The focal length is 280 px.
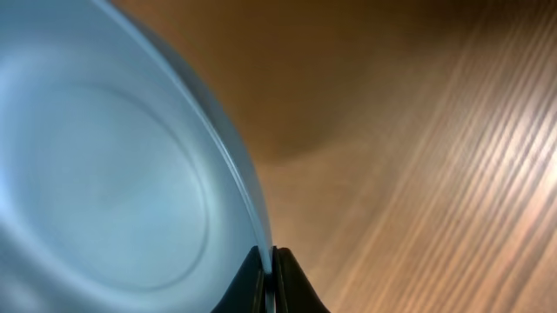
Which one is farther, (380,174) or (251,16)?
(251,16)

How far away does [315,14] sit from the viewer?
0.290 meters

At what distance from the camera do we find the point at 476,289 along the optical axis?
0.265 m

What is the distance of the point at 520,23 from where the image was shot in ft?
0.855

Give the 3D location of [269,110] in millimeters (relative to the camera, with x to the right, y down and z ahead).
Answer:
(-7, -47, 297)

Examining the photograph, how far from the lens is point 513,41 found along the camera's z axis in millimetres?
261

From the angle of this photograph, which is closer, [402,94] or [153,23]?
[402,94]

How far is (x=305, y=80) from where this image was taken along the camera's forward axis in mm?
292

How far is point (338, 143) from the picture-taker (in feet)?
0.939

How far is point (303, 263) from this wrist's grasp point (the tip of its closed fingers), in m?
0.212

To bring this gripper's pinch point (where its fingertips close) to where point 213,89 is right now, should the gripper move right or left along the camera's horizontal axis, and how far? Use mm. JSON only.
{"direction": "left", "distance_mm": 68}

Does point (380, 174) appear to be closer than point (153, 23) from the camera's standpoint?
Yes

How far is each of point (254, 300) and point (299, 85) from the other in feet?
0.839

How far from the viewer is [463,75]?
0.268 meters

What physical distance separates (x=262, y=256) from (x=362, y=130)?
0.742ft

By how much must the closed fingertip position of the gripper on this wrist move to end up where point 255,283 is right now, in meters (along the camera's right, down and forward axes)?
(-0.005, -0.004, -0.028)

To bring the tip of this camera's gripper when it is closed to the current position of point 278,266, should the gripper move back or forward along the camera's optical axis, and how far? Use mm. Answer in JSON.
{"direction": "back", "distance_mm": 19}

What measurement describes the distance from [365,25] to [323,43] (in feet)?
0.145

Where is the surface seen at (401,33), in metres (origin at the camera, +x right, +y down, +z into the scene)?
(0.124, -0.121, 0.277)

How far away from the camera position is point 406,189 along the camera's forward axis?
276mm

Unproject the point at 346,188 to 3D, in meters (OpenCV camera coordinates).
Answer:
(0.071, 0.033, 0.284)

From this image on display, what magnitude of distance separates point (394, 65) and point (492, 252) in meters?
0.200

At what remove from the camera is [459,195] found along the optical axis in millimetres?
268

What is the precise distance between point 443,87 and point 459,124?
39 millimetres

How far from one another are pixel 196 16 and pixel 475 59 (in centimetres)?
28.9
